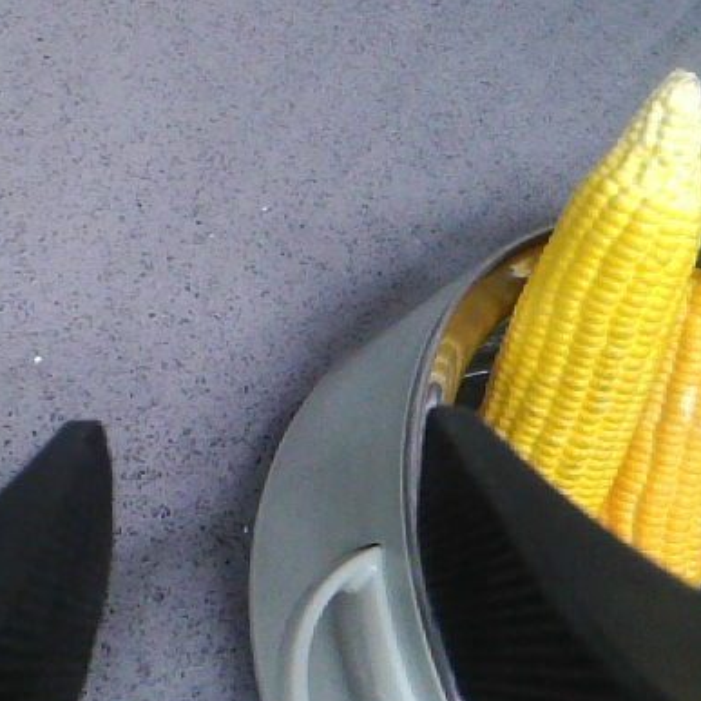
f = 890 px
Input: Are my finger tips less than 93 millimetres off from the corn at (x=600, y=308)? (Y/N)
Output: N
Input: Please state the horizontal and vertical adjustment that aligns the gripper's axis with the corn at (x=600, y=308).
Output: right 102 millimetres and down 45 millimetres
